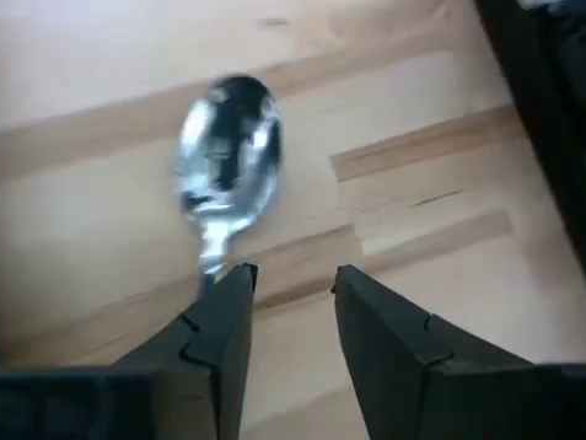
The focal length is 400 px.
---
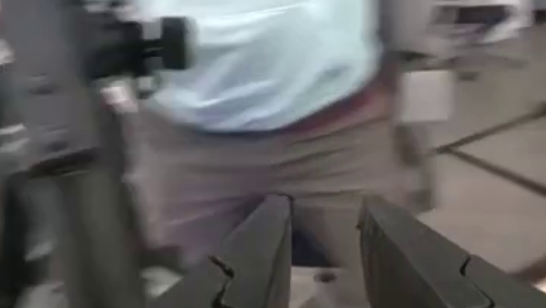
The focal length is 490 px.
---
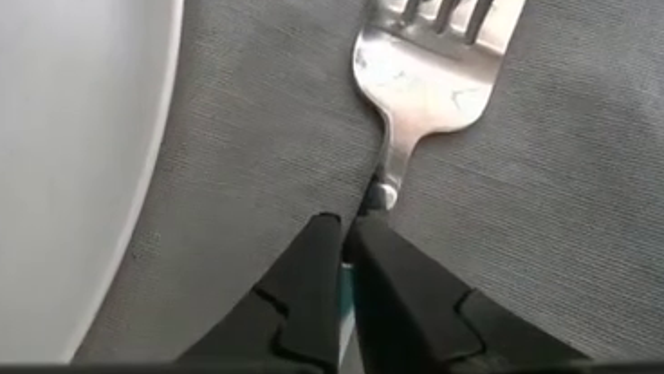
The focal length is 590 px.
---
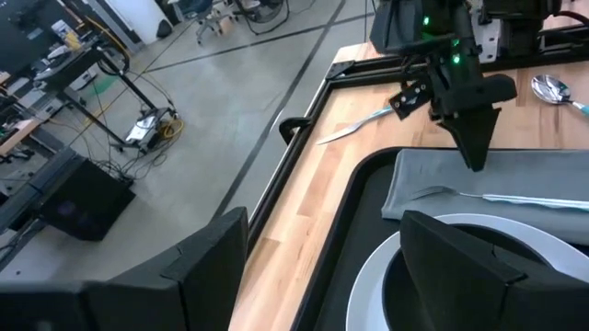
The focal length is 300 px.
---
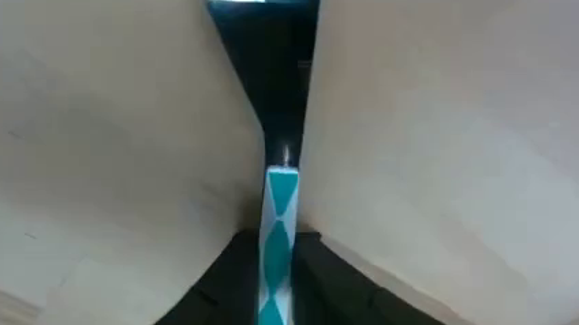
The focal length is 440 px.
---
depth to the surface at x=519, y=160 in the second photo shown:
89.2in.
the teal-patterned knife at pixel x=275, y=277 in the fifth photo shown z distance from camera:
3.9in.
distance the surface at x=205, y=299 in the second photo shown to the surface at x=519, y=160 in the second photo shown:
98.3in.
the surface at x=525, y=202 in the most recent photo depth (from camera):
3.9in.
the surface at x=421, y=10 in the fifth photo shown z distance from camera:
2.9in.
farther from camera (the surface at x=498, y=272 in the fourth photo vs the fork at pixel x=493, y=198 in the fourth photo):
The fork at pixel x=493, y=198 in the fourth photo.
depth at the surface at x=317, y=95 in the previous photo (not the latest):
27.7in.
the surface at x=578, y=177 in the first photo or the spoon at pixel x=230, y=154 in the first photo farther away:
The surface at x=578, y=177 in the first photo.
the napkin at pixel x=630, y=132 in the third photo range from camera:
4.6in.
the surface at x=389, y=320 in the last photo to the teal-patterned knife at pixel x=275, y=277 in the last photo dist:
1.5in.
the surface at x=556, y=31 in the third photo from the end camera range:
4.6in.
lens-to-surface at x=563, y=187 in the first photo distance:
6.9in.
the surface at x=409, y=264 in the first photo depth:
6.2in.
